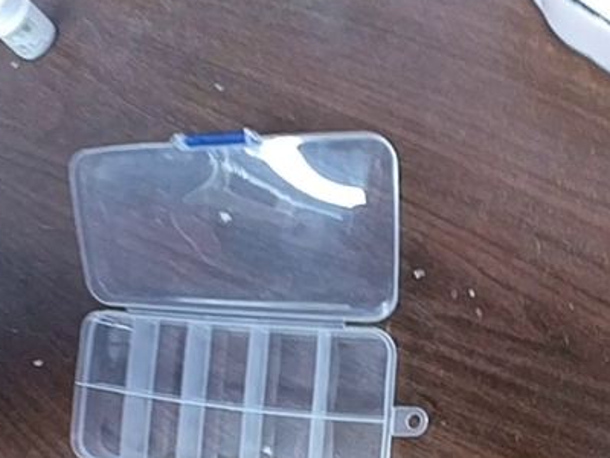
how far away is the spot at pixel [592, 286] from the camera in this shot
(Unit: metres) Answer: About 0.178 metres from the camera.
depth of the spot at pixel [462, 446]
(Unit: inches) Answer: Maybe 6.8 inches.
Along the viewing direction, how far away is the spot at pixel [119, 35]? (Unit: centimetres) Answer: The spot at pixel [119, 35] sits about 27.3 centimetres away.
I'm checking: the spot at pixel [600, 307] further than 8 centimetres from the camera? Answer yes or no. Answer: yes
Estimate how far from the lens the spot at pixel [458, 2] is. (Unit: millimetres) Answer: The spot at pixel [458, 2] sits about 228 millimetres away.
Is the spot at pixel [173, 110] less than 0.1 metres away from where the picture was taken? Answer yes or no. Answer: no
